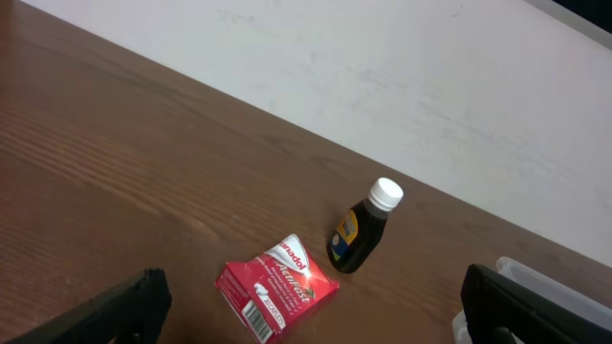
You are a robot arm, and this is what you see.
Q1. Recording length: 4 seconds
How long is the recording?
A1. 4 seconds

Q2. Compute the norm of the vector from the red box seen at (277, 286) to the dark bottle seen at (361, 234). A rough figure will do.
A2. ~11 centimeters

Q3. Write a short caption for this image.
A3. Box and bottle on a wooden surface

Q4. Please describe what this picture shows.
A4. A red box and a small dark bottle with a white cap sit on a brown wood-grain surface, with dark gripper tips at the lower corners and part of a pale container at the right.

Q5. What's the range from the camera to the dark bottle seen at (361, 234)? A rough figure will do.
A5. ~32 centimeters

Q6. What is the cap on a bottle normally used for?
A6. It closes the bottle so that the contents don't spill out.

Q7. Distance of the red box seen at (277, 286) from the lens? A rough figure will do.
A7. ~25 centimeters

